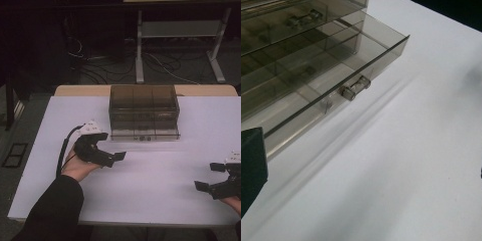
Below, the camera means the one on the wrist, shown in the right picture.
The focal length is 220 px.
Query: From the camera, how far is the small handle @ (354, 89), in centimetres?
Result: ~20.7 cm
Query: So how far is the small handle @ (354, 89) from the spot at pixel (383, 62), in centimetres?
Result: ~6.5 cm
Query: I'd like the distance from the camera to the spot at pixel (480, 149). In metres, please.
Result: ~0.259 m
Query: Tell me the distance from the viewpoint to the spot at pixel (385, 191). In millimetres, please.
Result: ~202 mm
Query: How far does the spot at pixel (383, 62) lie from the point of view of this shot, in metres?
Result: ~0.251 m
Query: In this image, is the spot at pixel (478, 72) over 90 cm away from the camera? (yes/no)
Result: no
